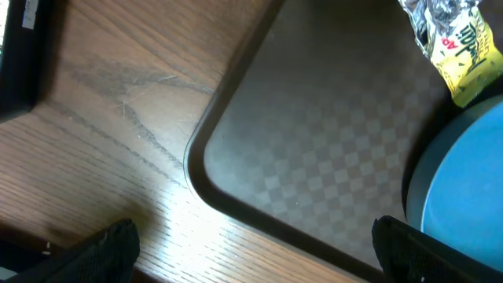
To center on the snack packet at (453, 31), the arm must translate right.
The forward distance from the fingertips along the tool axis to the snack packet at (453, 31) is 6.0 inches.
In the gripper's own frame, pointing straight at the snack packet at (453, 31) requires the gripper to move up.
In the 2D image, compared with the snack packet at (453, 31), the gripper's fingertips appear lower.
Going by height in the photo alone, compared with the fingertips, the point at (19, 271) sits lower.
